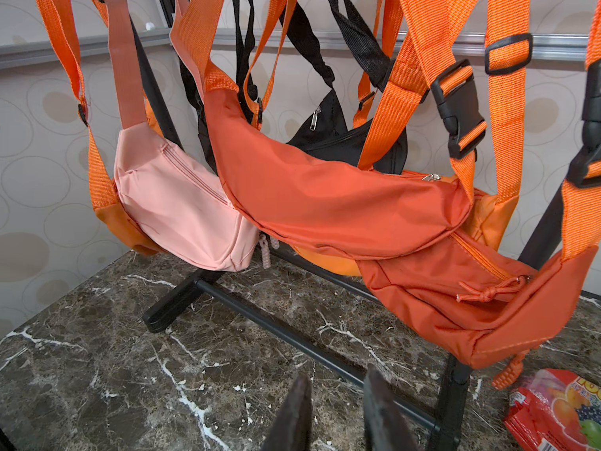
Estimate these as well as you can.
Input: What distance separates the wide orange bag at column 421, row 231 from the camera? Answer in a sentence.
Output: Seen from the camera, the wide orange bag at column 421, row 231 lies at a depth of 24.5 centimetres.
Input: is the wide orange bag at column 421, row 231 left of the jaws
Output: no
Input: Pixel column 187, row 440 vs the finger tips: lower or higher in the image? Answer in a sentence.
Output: Pixel column 187, row 440 is lower in the image.
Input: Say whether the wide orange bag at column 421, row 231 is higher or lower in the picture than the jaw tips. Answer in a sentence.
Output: In the picture, the wide orange bag at column 421, row 231 appears higher than the jaw tips.
